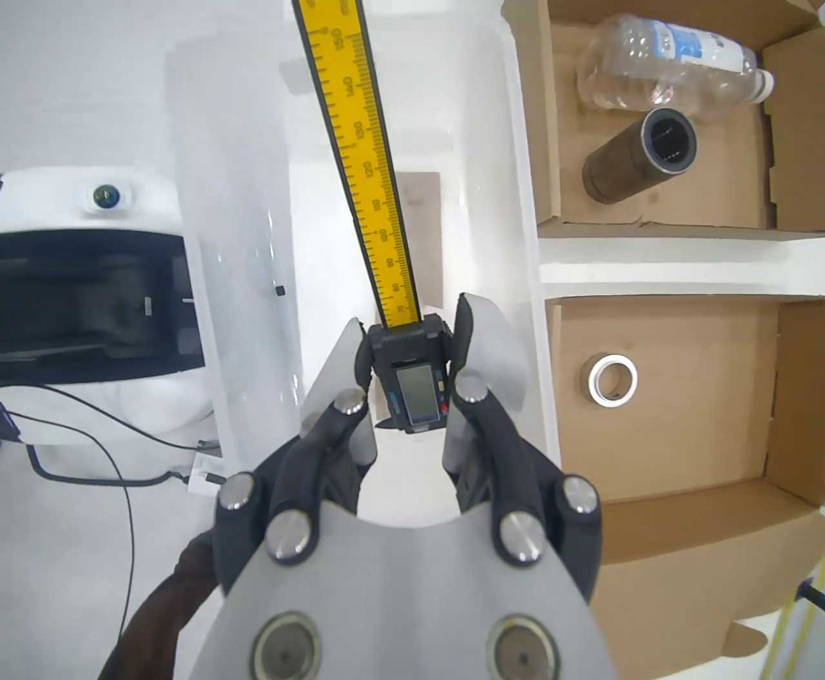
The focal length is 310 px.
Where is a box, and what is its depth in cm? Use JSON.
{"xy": [706, 471], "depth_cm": 30.7}
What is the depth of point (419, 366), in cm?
12.6
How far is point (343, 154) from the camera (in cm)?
9.1
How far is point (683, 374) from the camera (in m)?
0.297
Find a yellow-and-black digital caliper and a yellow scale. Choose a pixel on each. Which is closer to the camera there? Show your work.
Yellow-and-black digital caliper: at (410, 348), depth ≈ 12.1 cm
Yellow scale: at (333, 27), depth ≈ 7.3 cm
Compare the depths: 7.3 < 12.1
Closer to the camera: yellow scale
